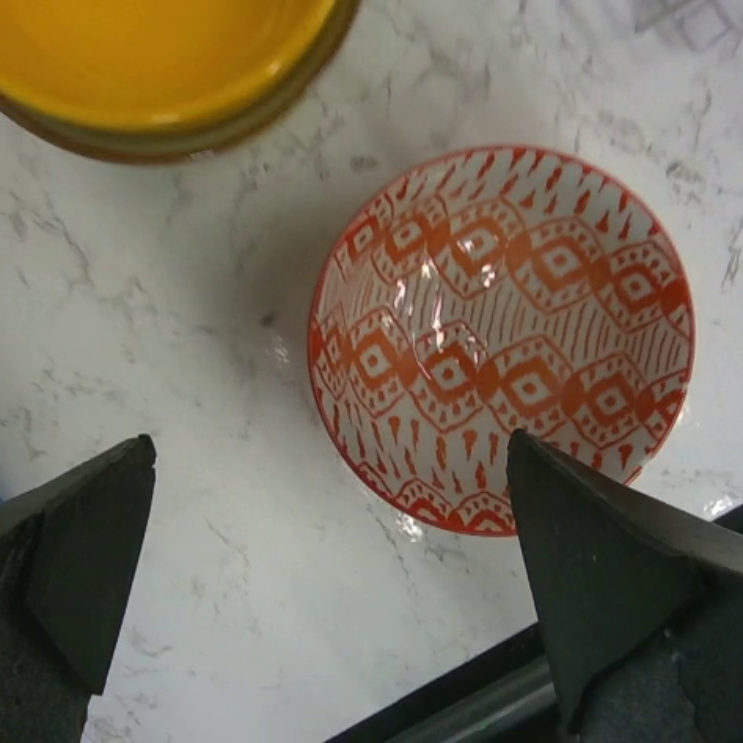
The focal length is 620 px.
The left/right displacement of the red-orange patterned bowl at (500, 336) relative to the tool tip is 63 mm right.
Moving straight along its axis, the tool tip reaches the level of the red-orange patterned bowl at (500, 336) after 73 mm.
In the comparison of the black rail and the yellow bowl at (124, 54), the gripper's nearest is the yellow bowl.
